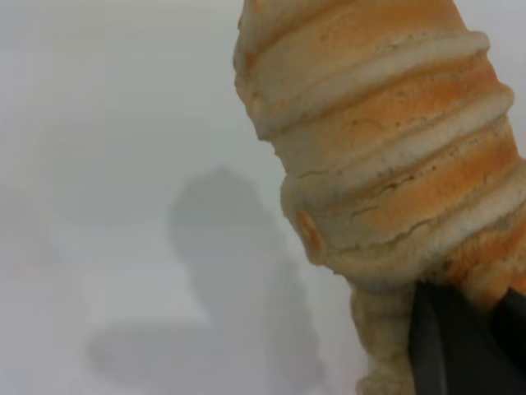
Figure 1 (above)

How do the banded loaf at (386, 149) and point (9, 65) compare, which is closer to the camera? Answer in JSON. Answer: {"answer": "banded loaf at (386, 149)"}
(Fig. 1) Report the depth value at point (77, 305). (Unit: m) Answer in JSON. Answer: {"answer_m": 0.300}
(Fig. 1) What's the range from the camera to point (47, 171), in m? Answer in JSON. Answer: {"answer_m": 0.321}
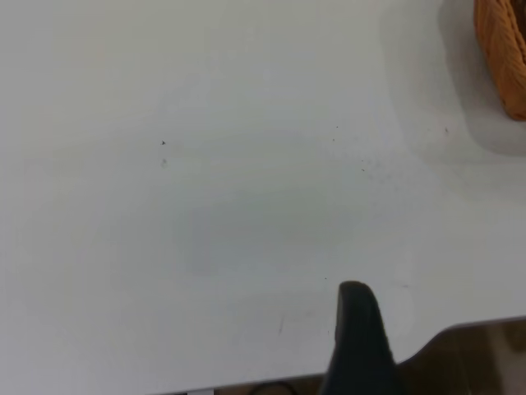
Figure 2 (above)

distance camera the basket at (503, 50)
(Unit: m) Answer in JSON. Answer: {"answer_m": 0.448}
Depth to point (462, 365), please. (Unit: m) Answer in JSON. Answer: {"answer_m": 0.946}
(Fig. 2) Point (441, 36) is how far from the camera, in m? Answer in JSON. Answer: {"answer_m": 0.533}
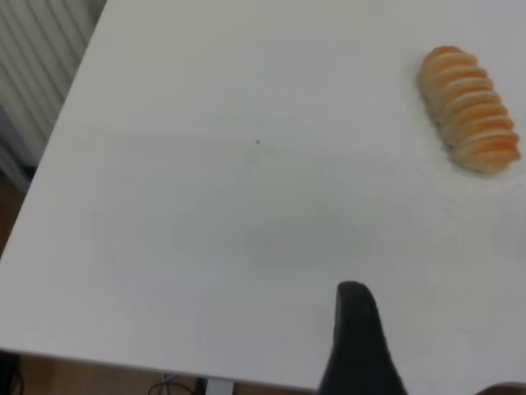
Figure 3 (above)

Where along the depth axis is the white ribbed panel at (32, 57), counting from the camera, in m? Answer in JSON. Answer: {"answer_m": 0.772}
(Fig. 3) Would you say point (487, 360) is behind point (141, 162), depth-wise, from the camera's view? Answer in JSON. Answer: {"answer": false}
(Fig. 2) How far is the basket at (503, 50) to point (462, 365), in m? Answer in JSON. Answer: {"answer_m": 0.680}
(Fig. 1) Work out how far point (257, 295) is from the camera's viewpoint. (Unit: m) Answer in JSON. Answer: {"answer_m": 0.322}
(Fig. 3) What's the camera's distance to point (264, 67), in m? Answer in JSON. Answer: {"answer_m": 0.552}
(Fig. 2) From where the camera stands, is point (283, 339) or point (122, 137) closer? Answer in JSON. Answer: {"answer": "point (283, 339)"}
